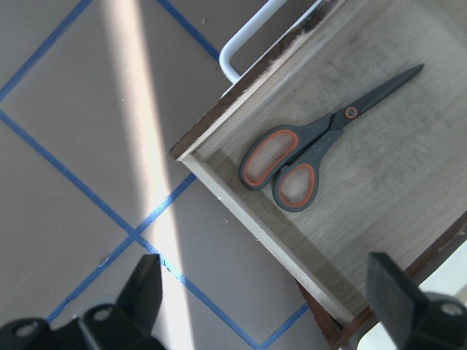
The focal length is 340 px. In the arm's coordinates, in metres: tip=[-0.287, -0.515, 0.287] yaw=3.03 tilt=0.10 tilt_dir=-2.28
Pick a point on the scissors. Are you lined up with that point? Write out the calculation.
Scissors: at (290, 151)
Going straight down, the gripper lands at: (246, 193)
Error right in the image ~ 0.041 m
Error up in the image ~ 0.039 m
Image right, in the arm's axes = (cos(yaw), sin(yaw)) = (cos(3.03), sin(3.03)) = (-0.994, 0.111)
Image up, in the arm's axes = (-sin(yaw), cos(yaw)) = (-0.111, -0.994)
Move = error right * image right + error up * image up = 0.041 * (-0.994, 0.111) + 0.039 * (-0.111, -0.994) = (-0.045, -0.034) m
Target = tip + move = (-0.287, -0.515) + (-0.045, -0.034) = (-0.332, -0.549) m
Distance to move = sqrt((-0.045)**2 + (-0.034)**2) = 0.056 m
Lined up (within 0.02 m)? 0.056 >= 0.02, so no
